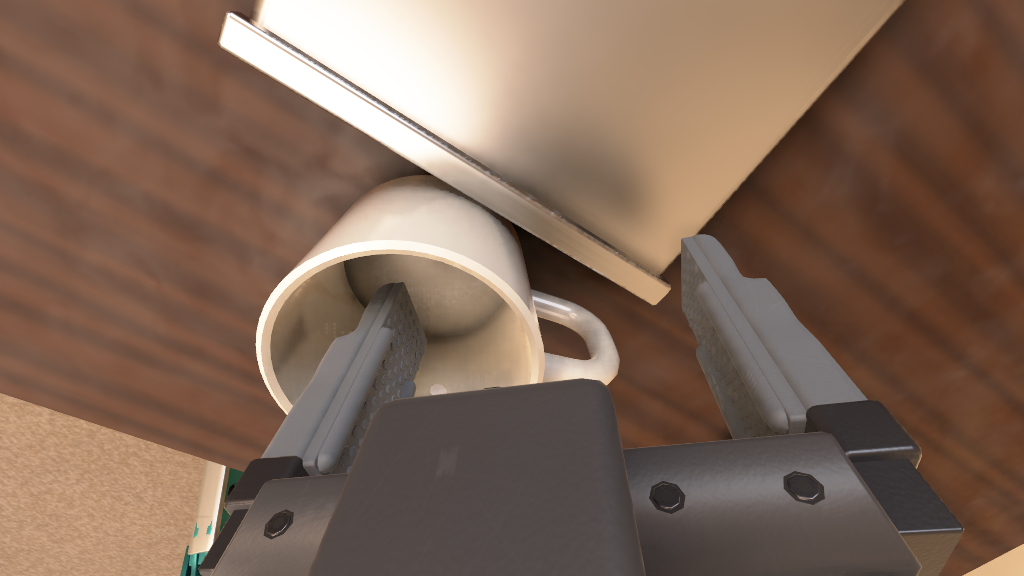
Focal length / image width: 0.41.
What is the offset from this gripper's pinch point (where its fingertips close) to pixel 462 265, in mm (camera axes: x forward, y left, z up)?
(-37, 24, 8)

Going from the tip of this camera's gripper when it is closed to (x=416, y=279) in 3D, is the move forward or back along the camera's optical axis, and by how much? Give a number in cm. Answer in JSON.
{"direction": "forward", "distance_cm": 4.4}

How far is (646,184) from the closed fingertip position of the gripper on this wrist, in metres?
0.060

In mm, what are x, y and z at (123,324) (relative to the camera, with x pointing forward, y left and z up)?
(214, 187, -18)

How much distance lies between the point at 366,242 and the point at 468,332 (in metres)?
0.107

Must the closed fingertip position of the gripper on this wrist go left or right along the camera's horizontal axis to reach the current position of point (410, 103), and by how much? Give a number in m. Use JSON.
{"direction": "left", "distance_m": 0.046}

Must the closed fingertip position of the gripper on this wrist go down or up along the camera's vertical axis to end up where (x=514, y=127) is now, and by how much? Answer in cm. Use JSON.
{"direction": "up", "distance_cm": 5.9}

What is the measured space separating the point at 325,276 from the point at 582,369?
0.105 meters

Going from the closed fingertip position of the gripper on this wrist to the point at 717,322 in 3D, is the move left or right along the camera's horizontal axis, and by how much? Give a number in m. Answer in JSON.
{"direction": "right", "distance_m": 0.039}

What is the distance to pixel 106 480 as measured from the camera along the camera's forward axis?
1472 mm

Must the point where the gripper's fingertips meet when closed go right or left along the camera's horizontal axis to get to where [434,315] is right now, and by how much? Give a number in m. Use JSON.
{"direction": "left", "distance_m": 0.048}

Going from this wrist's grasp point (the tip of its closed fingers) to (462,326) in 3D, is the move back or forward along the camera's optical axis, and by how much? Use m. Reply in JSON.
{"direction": "forward", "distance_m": 0.058}

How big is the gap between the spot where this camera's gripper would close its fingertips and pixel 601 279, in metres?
0.065

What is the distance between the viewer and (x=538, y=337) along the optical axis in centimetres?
13.4

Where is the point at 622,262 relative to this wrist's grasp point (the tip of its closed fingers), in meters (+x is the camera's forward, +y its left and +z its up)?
(0.022, -0.034, 0.012)

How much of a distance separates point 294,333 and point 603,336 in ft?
0.373

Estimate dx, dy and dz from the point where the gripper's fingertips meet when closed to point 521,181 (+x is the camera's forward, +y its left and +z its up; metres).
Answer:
(0.010, 0.007, 0.042)

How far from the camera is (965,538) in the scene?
0.339 m

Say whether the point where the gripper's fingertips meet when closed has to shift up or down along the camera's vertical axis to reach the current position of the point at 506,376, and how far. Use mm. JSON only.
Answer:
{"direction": "down", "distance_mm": 32}

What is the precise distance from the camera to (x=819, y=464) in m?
0.062
